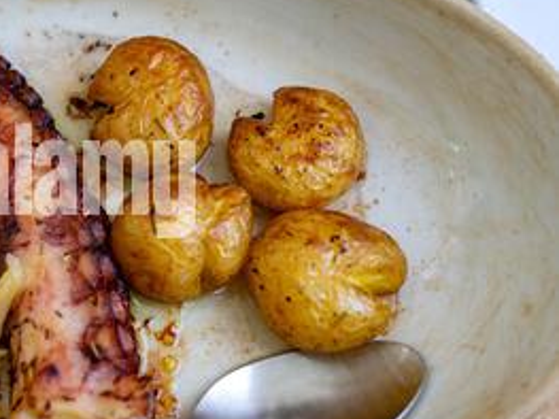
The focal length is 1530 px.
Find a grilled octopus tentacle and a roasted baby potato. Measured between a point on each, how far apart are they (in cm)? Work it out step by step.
Grilled octopus tentacle: at (47, 245), depth ~ 38.3 cm
Roasted baby potato: at (326, 279), depth ~ 37.7 cm
Gap across the image ~ 6.9 cm
Depth gap = 38.3 - 37.7 = 0.6 cm
Total distance = sqrt(gap across the image**2 + depth gap**2) = sqrt(6.9**2 + 0.6**2) = 6.9 cm
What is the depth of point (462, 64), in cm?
41.0
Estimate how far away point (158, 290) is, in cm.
38.8
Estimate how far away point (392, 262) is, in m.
0.384
